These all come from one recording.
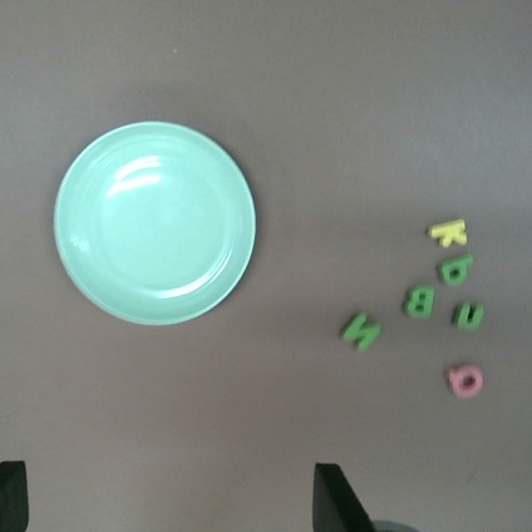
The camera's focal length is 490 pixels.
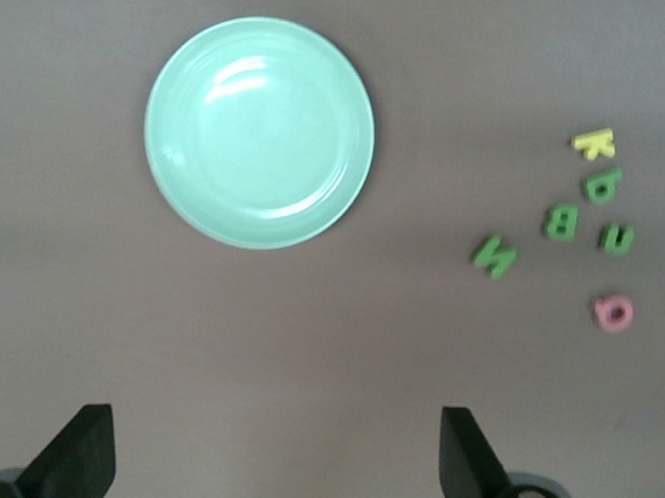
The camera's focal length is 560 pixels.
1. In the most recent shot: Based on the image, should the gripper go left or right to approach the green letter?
Right.
